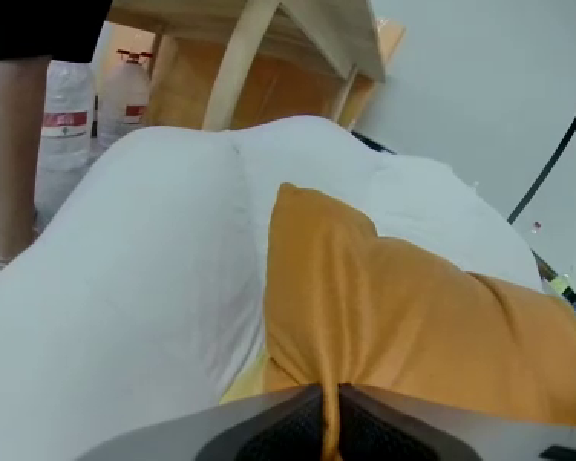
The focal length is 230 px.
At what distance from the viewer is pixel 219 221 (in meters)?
0.248

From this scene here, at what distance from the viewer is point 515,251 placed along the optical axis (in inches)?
13.48

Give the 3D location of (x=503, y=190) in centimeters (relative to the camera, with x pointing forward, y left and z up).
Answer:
(86.7, -104.4, 24.8)

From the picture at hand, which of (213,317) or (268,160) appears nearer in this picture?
(213,317)

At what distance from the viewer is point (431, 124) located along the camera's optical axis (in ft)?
3.187

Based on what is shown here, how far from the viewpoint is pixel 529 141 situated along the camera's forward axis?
751mm

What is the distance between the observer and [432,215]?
370 mm

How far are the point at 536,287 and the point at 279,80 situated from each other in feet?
3.877

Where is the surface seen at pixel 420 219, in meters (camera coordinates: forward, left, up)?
(0.367, -0.230, 0.025)

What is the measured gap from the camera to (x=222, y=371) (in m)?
0.207

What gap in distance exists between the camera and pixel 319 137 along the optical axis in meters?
0.362

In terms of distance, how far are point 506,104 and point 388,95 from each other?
0.580 metres

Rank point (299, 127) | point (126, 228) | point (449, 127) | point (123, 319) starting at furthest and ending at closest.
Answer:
1. point (449, 127)
2. point (299, 127)
3. point (126, 228)
4. point (123, 319)

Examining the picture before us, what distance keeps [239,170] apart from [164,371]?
22.8 cm

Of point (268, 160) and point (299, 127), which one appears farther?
point (299, 127)

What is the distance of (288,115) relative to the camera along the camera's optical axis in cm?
101.6

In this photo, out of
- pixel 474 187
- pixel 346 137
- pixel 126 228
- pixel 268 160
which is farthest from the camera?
pixel 474 187

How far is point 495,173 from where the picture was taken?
0.870 metres

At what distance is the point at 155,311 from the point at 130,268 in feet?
0.130

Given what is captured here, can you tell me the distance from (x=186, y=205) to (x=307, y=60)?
0.782m

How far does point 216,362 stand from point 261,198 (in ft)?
0.639

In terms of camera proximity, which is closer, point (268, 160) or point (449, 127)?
point (268, 160)

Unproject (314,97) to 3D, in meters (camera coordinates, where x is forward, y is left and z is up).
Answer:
(0.947, -0.098, 0.572)
